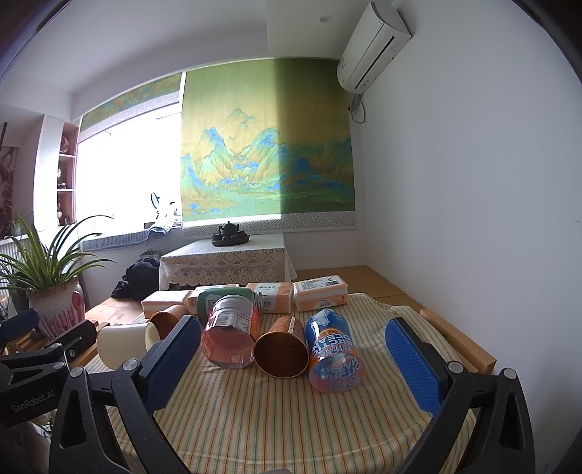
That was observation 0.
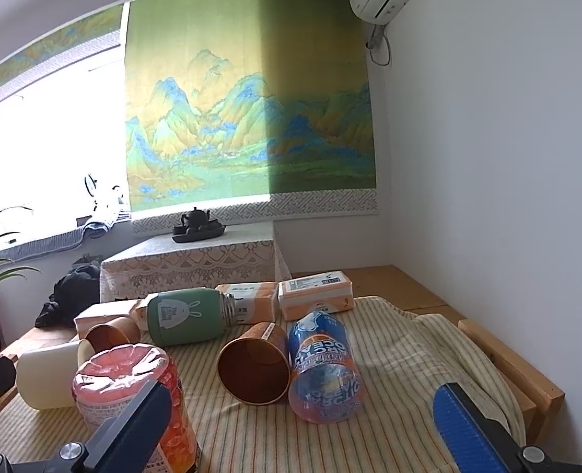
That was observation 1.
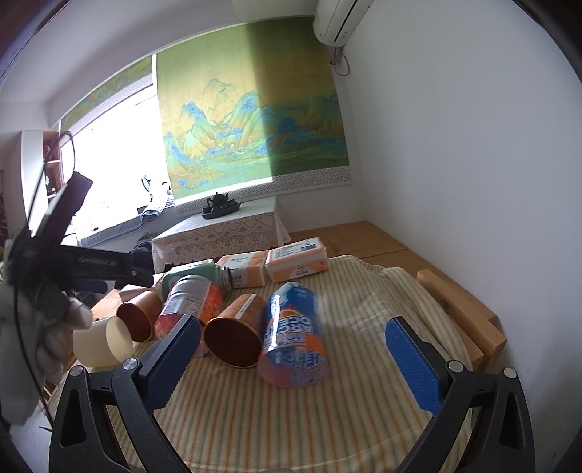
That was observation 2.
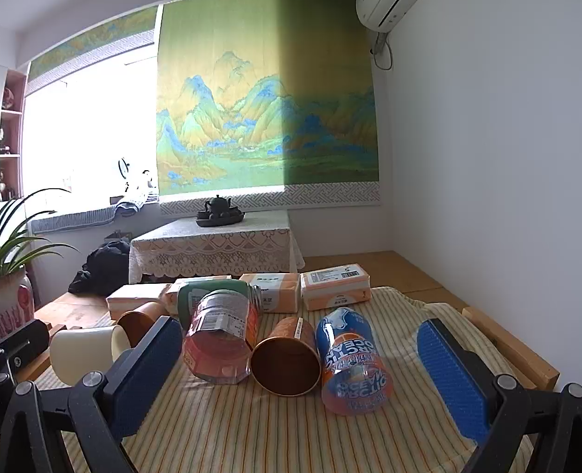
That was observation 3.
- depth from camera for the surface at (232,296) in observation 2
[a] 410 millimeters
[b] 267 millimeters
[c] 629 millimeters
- [a]
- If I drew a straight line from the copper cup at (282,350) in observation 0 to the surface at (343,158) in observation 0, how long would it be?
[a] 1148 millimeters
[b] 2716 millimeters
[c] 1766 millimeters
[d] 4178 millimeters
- [c]
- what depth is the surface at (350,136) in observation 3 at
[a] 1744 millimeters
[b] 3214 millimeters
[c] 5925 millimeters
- [a]
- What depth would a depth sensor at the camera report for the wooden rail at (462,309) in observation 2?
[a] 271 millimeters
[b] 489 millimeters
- [a]
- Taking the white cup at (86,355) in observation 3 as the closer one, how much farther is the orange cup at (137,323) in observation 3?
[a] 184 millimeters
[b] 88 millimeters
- [b]
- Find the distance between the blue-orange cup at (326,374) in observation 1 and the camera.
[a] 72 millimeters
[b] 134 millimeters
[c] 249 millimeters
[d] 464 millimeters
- [c]
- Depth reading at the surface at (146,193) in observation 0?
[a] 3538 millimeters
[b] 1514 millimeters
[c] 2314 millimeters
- [c]
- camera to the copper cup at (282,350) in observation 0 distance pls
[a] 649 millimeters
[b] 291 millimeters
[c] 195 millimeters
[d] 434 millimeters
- [b]
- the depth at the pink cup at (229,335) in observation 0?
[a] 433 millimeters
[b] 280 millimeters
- [b]
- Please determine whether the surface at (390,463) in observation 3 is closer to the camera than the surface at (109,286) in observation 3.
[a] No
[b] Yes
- [b]
